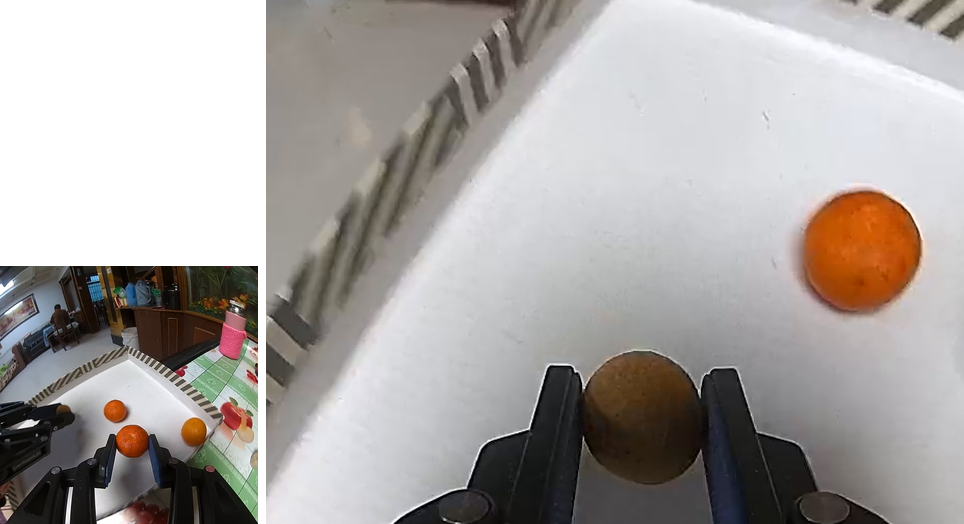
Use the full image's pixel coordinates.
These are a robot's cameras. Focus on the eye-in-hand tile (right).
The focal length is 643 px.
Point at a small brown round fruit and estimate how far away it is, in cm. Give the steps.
Pixel: (641, 417)
Endpoints: (644, 351), (644, 485)
Span in pixels = 485 − 351 = 134 px
True span ≈ 2.5 cm
Distance = focal length × true span ÷ span in pixels = 643 × 2.5 ÷ 134 = 12.0 cm
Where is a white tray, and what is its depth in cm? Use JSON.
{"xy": [699, 99], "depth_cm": 20.3}
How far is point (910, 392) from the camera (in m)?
0.15
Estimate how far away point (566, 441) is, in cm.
9.7
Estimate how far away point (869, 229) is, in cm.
14.7
